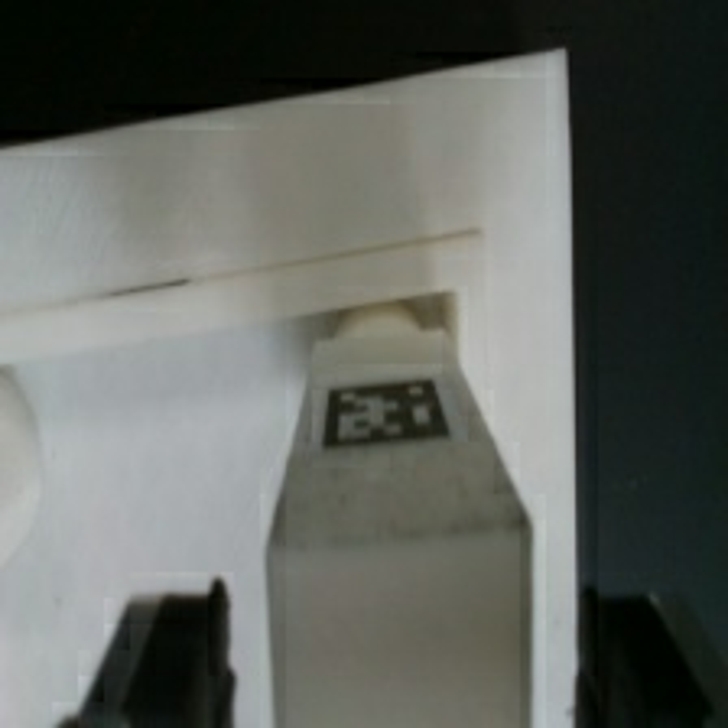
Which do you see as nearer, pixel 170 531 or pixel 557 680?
pixel 557 680

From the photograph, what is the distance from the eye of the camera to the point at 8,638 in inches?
6.05

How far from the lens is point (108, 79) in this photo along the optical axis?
0.447 ft

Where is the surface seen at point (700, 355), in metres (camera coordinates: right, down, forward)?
(0.095, 0.000, 0.149)

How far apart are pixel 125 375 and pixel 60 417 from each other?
0.020 metres

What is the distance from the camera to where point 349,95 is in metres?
0.110

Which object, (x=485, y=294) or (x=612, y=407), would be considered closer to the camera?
(x=485, y=294)

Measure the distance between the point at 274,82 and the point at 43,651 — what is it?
11.8 cm

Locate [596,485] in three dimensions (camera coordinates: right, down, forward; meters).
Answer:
(0.067, 0.021, 0.152)

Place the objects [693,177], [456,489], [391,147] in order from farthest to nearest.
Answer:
[693,177], [391,147], [456,489]

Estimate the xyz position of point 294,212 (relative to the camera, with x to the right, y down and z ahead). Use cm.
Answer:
(-1.7, -1.8, 11.3)

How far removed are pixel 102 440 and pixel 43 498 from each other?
2.0 centimetres

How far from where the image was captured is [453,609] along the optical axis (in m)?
0.057

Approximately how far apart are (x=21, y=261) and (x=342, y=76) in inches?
3.15

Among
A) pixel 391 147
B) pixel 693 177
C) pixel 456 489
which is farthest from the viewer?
pixel 693 177

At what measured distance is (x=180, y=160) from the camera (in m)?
0.112

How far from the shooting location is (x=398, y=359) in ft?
0.313

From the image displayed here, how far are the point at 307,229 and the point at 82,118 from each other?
0.069m

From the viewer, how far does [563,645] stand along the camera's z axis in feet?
0.414

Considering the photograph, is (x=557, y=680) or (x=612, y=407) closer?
(x=557, y=680)

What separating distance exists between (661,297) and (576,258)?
0.083 feet

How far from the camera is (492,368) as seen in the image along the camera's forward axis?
0.386ft

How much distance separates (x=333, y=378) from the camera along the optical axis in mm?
91
